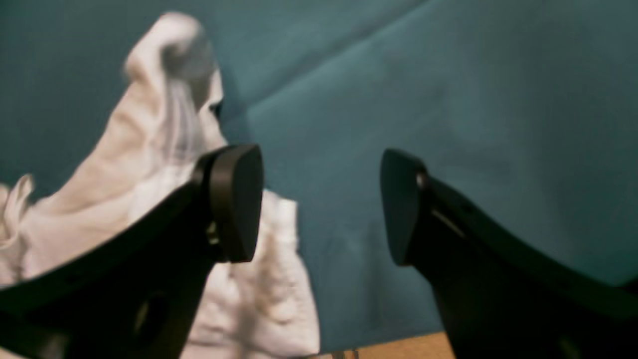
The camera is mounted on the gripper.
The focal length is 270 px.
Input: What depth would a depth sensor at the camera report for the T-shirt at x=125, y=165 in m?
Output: 0.181 m from the camera.
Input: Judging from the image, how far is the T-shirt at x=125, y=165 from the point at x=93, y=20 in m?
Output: Roughly 0.157 m in a straight line.
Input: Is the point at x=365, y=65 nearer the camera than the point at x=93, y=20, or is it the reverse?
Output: the point at x=365, y=65
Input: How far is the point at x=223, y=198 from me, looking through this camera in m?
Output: Roughly 0.078 m.
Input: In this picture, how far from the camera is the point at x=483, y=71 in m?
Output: Roughly 0.143 m from the viewpoint.
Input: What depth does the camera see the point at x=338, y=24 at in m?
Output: It's roughly 0.167 m from the lens.
